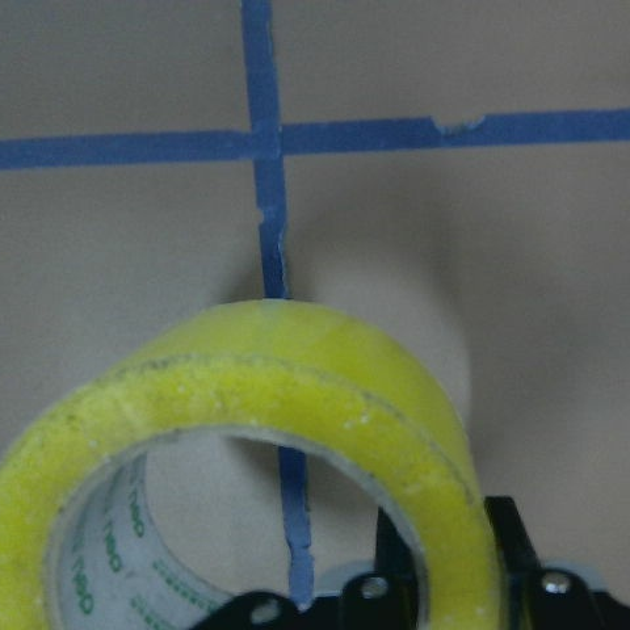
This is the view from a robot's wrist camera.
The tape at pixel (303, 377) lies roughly 7.1 cm from the fingertips.
